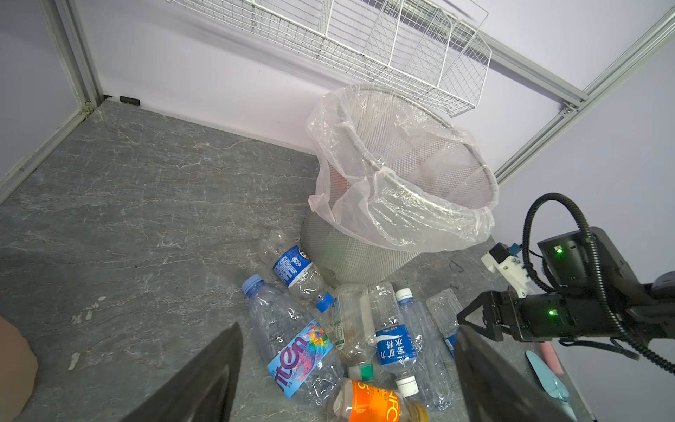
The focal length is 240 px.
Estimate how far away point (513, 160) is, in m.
0.824
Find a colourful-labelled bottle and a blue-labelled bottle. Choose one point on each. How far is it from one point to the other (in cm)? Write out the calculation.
Colourful-labelled bottle: at (280, 252), depth ~ 41.2 cm
Blue-labelled bottle: at (397, 353), depth ~ 37.8 cm
Offset across the image ~ 24.3 cm
Depth offset = 41.2 - 37.8 = 3.4 cm
Straight-line distance = sqrt(offset across the image**2 + depth offset**2) = sqrt(24.3**2 + 3.4**2) = 24.5 cm
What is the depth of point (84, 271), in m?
0.333
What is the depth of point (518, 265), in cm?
38.9
